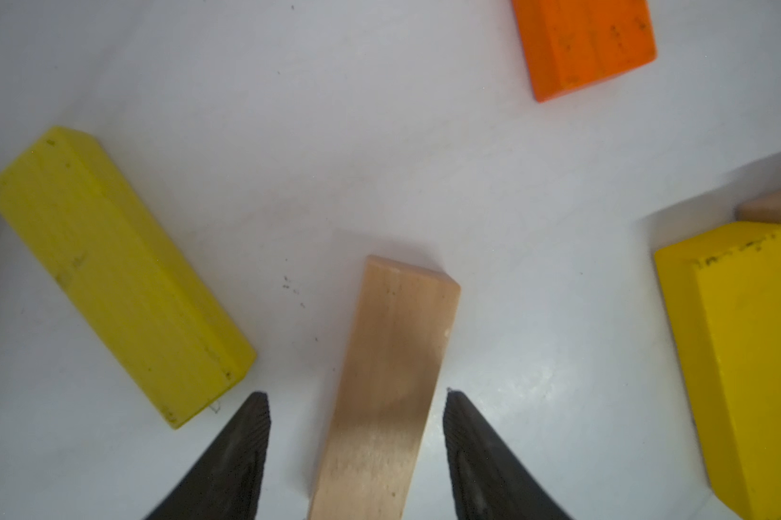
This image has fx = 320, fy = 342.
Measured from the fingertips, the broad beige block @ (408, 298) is 35 millimetres away.
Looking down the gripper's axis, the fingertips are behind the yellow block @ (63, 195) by 24 millimetres.
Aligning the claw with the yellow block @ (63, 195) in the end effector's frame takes 85 millimetres to the left and 55 millimetres up.
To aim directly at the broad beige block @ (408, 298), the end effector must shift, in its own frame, up.
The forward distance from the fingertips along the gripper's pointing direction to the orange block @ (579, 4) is 42 millimetres.
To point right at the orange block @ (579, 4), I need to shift 61 millimetres to the right and 100 millimetres up.
